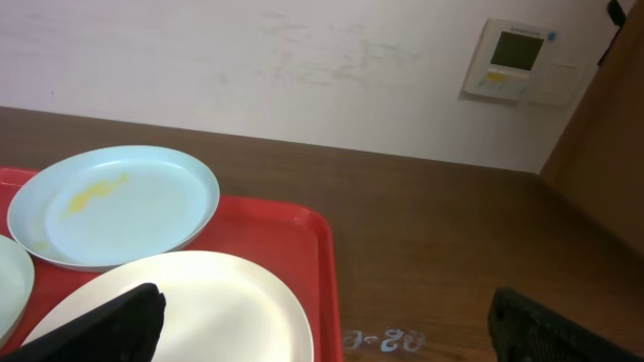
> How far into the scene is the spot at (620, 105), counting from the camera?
0.56 metres.
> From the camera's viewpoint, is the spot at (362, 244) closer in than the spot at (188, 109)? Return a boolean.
True
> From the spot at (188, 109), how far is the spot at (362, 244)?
0.38 metres.
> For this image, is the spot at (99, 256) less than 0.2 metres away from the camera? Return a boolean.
False
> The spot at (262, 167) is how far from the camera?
0.52 metres.
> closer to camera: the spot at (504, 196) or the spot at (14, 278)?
The spot at (14, 278).
